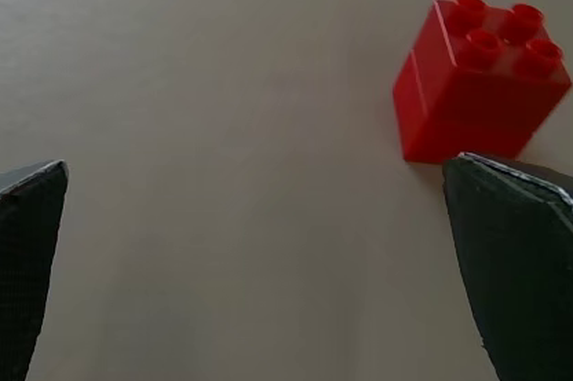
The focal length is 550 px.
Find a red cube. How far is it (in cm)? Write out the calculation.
Location: (480, 77)
Endpoints: (394, 84), (567, 69)
Apparent size = sqrt((567 - 394)**2 + (84 - 69)**2) = 174 px
True size ~ 4.9 cm
Distance from the camera = focal length * true size / apparent size = 550 * 4.9 / 174 = 15.5 cm
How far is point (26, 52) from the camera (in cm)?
18.1
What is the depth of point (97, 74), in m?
0.177
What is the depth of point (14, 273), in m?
0.077
